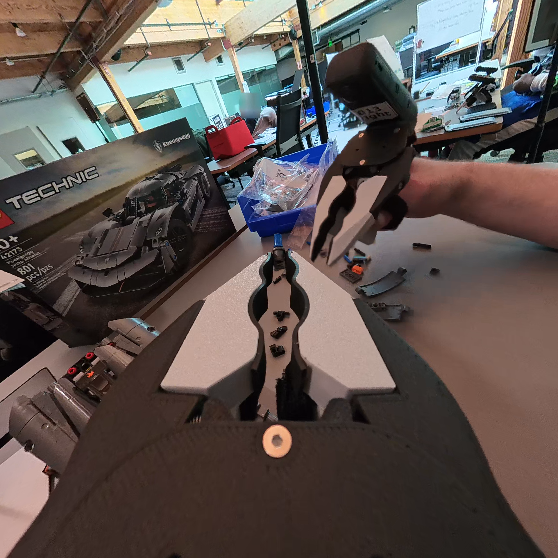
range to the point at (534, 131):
1.150 m.
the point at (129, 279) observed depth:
0.434 m.
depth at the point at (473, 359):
0.214 m.
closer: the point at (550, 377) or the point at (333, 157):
The point at (550, 377).
